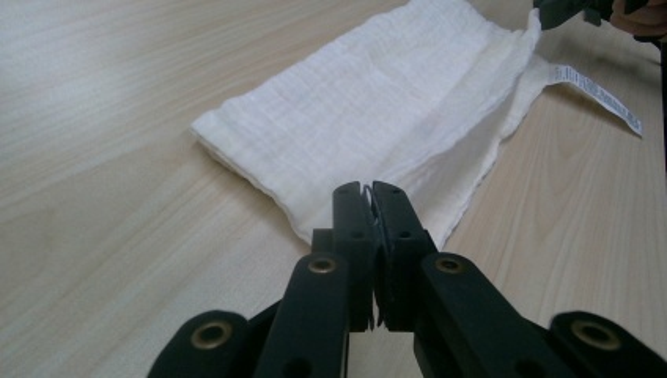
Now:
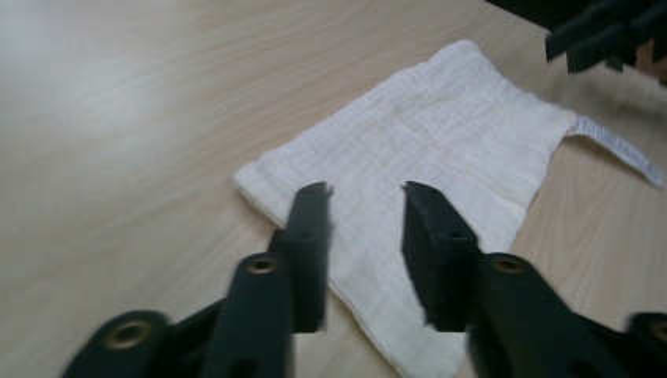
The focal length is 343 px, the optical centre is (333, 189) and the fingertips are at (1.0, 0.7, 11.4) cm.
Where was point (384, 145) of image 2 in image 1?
[360, 93]
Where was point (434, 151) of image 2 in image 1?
[414, 100]
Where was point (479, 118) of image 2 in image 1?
[461, 65]
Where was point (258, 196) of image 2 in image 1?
[220, 145]
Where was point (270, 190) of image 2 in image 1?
[233, 138]
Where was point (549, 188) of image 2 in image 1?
[533, 136]
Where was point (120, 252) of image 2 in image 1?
[56, 212]
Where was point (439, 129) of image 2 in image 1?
[419, 77]
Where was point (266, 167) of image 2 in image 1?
[229, 114]
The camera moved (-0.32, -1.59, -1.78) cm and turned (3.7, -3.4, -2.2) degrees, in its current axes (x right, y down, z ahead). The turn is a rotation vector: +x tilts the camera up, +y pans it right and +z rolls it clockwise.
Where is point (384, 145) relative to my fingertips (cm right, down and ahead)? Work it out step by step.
In image 1: (360, 93)
Lens distortion: small
Without the rotation = (360, 93) rotated by (-3.7, 3.4, 2.2) degrees = (383, 117)
Shift in y = 117 − 145 = -28 px
Pixels from centre = 117 − 189 = -72 px
Depth = (focal length × move down − pixels from centre × move ahead) ÷ shift = (343 × (-1.59) − (-72) × (-1.78)) ÷ (-28) = (-545.37 − 128.16) ÷ (-28) = -673.53 ÷ (-28) = 24.1 cm
Right of the camera = (x − centre x) × depth ÷ focal length = (384 − 333) × 24.1 ÷ 343 = 3.6 cm
Down from the camera = (y − centre y) × depth ÷ focal length = (145 − 189) × 24.1 ÷ 343 = -3.1 cm
Offset = (right, down, depth) − fingertips = (3.6, -3.1, 24.1) − (1.0, 0.7, 11.4) = (2.6, -3.8, 12.7) cm
Is that point where the fingertips would close? no
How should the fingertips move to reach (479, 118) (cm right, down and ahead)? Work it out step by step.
In image 1: (461, 65)
Lens distortion: small
Without the rotation = (461, 65) rotated by (-3.7, 3.4, 2.2) degrees = (486, 92)
Shift in y = 92 − 118 = -26 px
Pixels from centre = 92 − 189 = -97 px
Depth = (focal length × move down − pixels from centre × move ahead) ÷ shift = (343 × (-1.59) − (-97) × (-1.78)) ÷ (-26) = (-545.37 − 172.66) ÷ (-26) = -718.03 ÷ (-26) = 27.6 cm
Right of the camera = (x − centre x) × depth ÷ focal length = (479 − 333) × 27.6 ÷ 343 = 11.7 cm
Down from the camera = (y − centre y) × depth ÷ focal length = (118 − 189) × 27.6 ÷ 343 = -5.7 cm
Offset = (right, down, depth) − fingertips = (11.7, -5.7, 27.6) − (1.0, 0.7, 11.4) = (10.7, -6.4, 16.2) cm
Is that point where the fingertips would close? no
